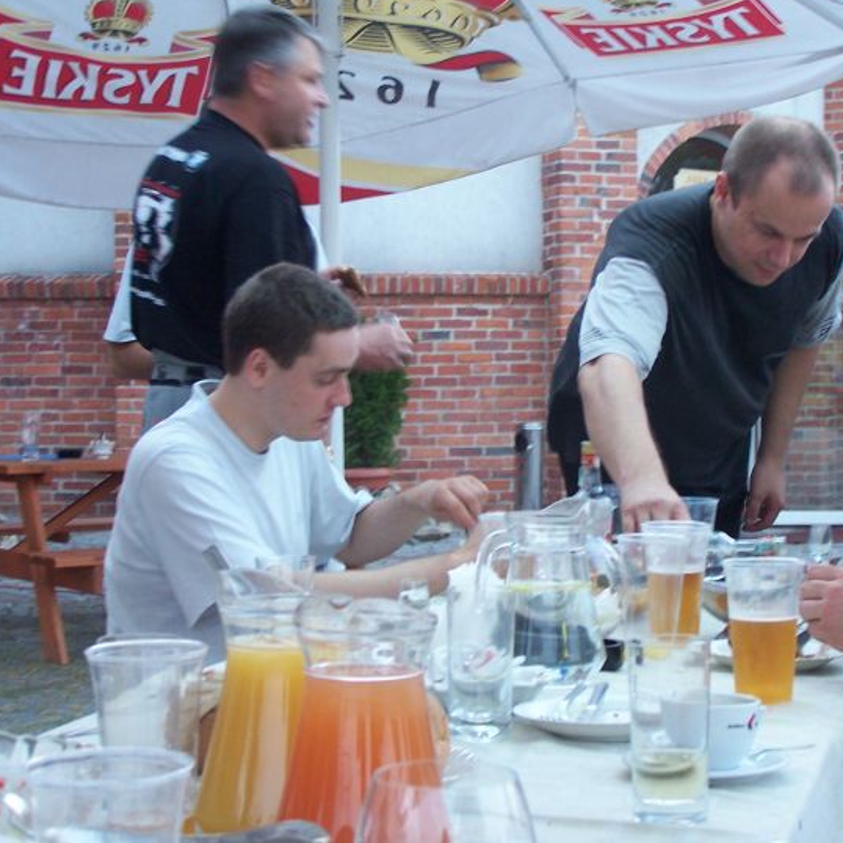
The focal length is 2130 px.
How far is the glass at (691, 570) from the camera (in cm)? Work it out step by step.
Edge pixels: (675, 520), (682, 636)
Real size ≈ 14.3 cm
Apparent size = √((682 - 675)² + (636 - 520)²) = 116 px
Depth = focal length · real size / apparent size = 2130 · 14.3 / 116 = 262.6 cm
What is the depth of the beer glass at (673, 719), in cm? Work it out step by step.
Edge pixels: (667, 637), (667, 821)
Real size ≈ 14.9 cm
Apparent size = 821 - 637 = 184 px
Depth = focal length · real size / apparent size = 2130 · 14.9 / 184 = 172.5 cm
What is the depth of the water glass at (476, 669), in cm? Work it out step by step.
Edge pixels: (486, 579), (486, 740)
Real size ≈ 15.5 cm
Apparent size = 740 - 579 = 161 px
Depth = focal length · real size / apparent size = 2130 · 15.5 / 161 = 205.1 cm
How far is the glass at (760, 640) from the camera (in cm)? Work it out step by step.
Edge pixels: (764, 557), (764, 705)
Real size ≈ 15.7 cm
Apparent size = 705 - 557 = 148 px
Depth = focal length · real size / apparent size = 2130 · 15.7 / 148 = 226.0 cm
